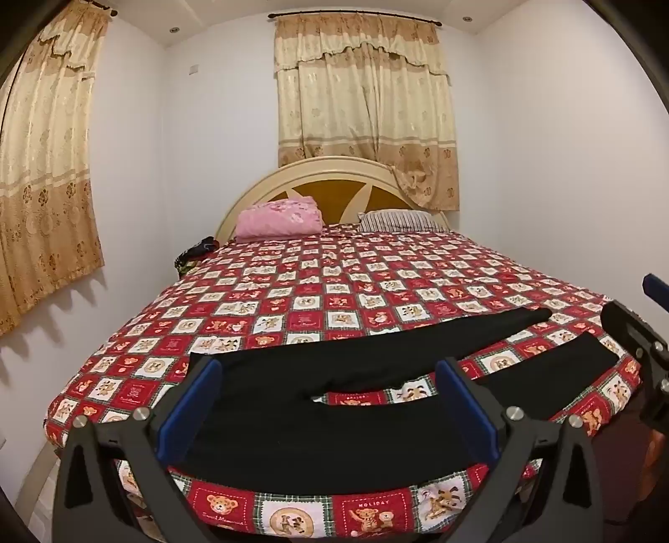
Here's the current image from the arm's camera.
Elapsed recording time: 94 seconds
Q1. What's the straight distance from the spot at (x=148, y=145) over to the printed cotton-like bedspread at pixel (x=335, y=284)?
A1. about 194.5cm

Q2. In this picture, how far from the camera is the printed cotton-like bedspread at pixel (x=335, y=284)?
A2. about 79.3cm

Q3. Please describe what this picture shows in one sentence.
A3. The picture shows a bedroom with white walls and cream-and-tan curtains, where a black pair of trousers lies on a bed with a red patchwork-style cover, and dark gripper parts with blue pads appear in the foreground.

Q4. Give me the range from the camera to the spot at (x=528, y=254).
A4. about 150.6cm

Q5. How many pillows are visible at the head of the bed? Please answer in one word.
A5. Two

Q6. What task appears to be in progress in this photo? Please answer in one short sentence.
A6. A pair of black trousers laid out on a bed appears to be being handled, possibly for folding.

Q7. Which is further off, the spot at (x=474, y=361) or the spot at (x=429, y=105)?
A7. the spot at (x=429, y=105)

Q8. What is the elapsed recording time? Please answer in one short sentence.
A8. The elapsed recording time is 94 seconds.

